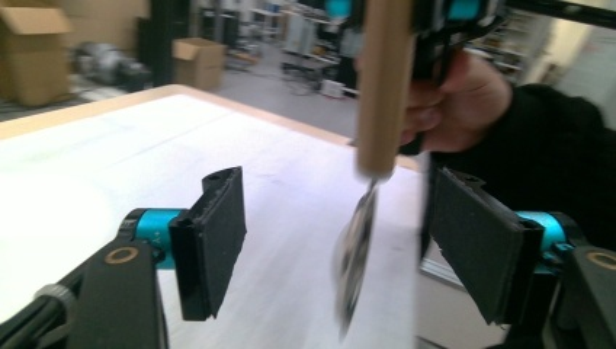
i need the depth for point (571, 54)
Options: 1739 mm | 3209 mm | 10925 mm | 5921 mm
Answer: 3209 mm
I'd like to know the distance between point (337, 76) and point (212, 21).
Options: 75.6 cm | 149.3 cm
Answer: 149.3 cm
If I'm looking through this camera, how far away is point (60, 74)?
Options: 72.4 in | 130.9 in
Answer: 72.4 in
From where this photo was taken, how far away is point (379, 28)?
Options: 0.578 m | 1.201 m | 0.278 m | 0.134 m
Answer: 0.134 m
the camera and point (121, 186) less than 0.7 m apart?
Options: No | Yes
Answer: Yes
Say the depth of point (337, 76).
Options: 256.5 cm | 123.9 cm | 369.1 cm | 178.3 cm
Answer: 369.1 cm
